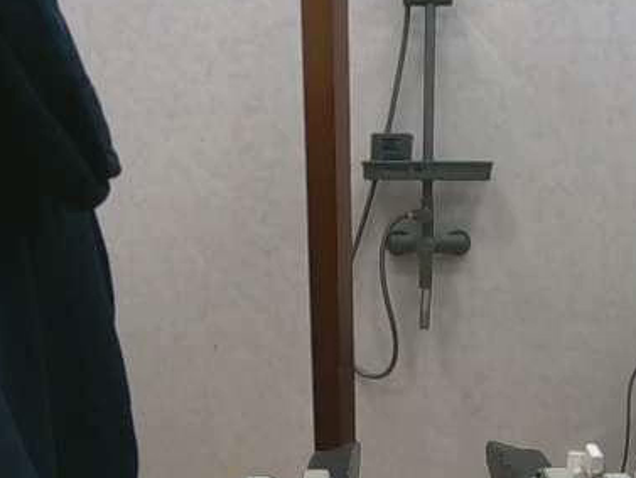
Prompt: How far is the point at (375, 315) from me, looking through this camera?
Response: around 159.5 centimeters

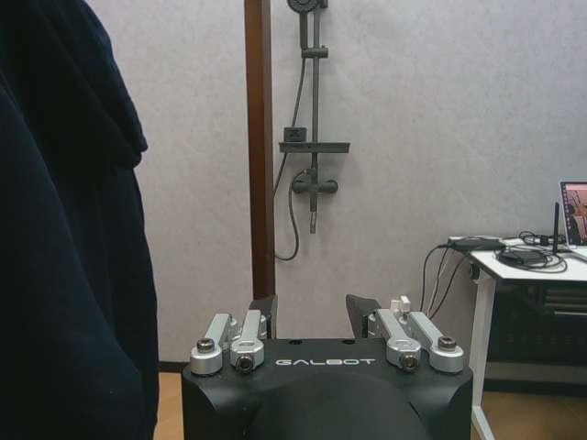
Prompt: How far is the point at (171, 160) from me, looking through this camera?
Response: around 160.5 centimeters

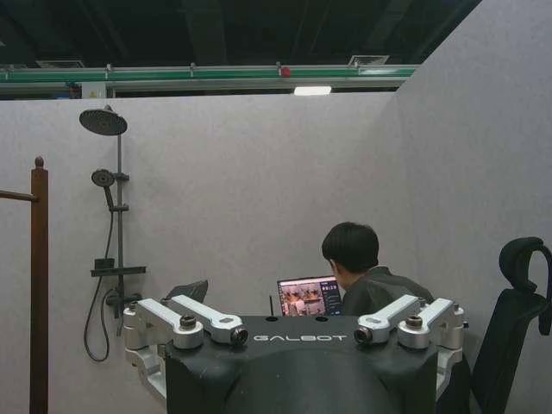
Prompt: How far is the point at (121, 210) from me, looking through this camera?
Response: around 196.9 centimeters

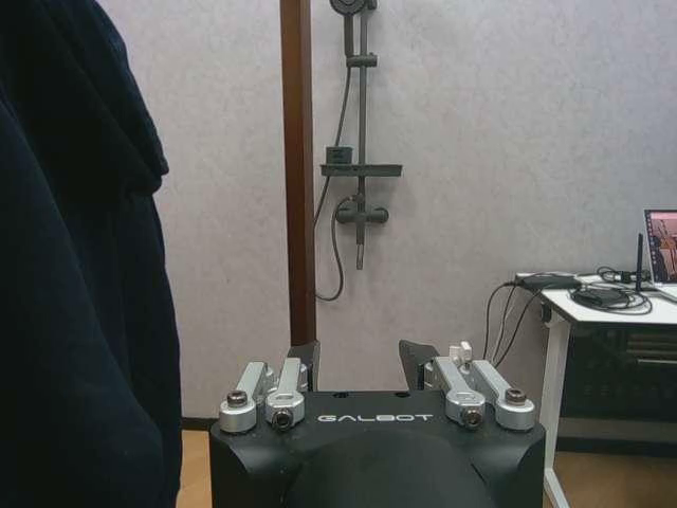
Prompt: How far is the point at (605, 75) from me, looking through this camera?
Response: around 140.2 centimeters

